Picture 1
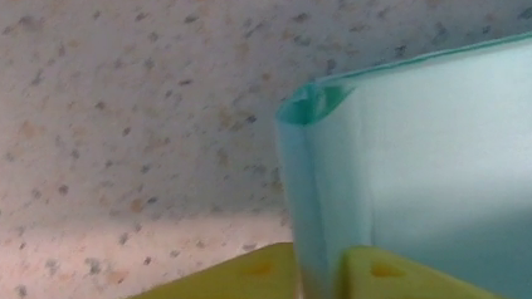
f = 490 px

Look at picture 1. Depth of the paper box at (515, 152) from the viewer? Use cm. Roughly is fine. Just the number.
11
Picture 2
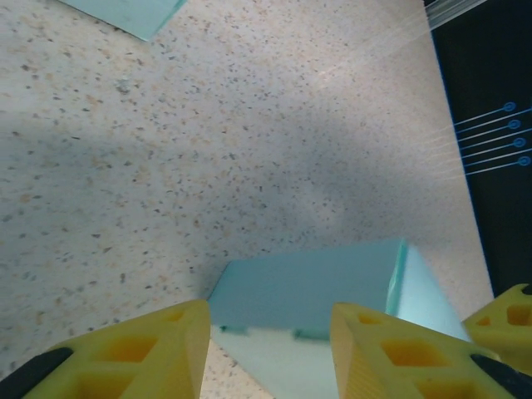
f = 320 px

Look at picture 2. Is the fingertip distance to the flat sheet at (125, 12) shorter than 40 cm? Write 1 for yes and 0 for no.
1
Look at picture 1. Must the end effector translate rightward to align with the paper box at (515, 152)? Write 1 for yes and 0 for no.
1
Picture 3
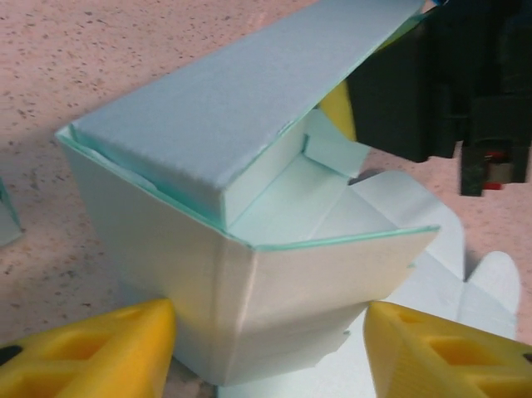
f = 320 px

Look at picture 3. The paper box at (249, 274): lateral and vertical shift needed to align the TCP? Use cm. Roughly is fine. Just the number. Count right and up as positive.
(0, 3)
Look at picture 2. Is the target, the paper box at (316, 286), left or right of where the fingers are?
right
